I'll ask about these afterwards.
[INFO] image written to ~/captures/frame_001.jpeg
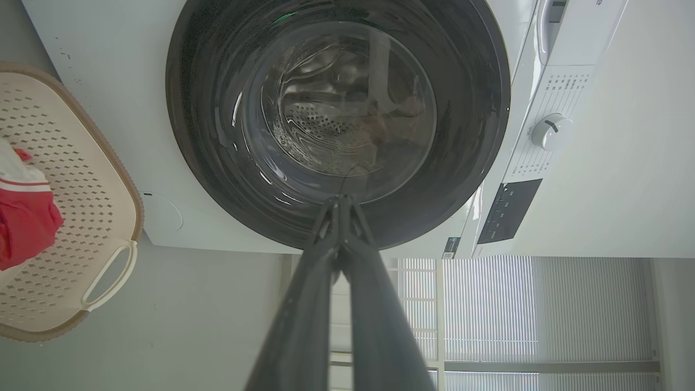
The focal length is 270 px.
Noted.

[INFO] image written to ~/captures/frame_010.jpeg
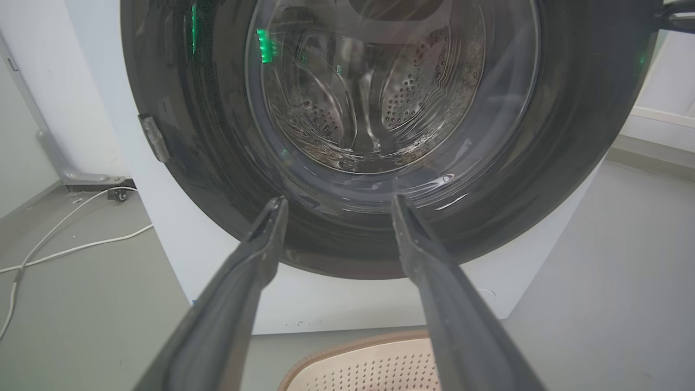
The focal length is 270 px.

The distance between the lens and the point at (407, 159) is 38.9 centimetres.
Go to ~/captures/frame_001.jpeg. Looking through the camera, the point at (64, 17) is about 36.1 centimetres away.
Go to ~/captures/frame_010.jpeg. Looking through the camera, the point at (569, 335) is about 55.0 centimetres away.
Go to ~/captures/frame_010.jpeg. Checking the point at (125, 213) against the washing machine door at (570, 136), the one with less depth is the washing machine door at (570, 136).
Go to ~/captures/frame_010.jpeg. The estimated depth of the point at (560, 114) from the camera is 27.9 centimetres.
